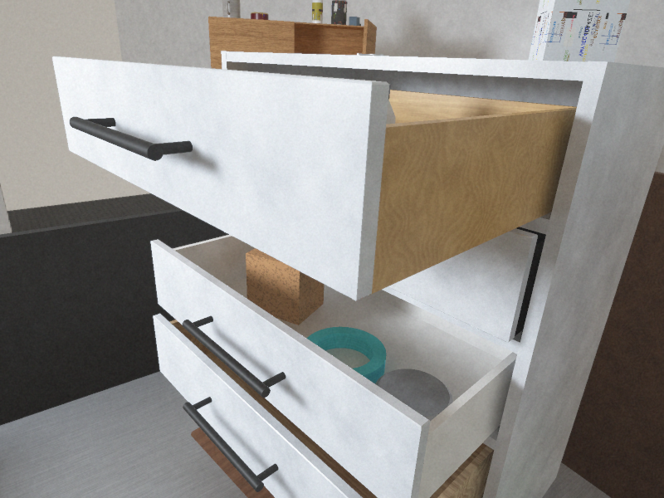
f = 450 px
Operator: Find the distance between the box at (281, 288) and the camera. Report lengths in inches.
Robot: ~25.6 in
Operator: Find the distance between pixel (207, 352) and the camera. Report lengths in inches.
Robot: ~31.1 in
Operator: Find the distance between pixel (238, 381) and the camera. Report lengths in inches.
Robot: ~28.6 in
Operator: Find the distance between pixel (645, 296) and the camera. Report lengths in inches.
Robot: ~37.1 in
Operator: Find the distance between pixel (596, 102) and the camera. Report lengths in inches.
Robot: ~13.1 in
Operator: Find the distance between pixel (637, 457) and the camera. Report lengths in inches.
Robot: ~40.2 in
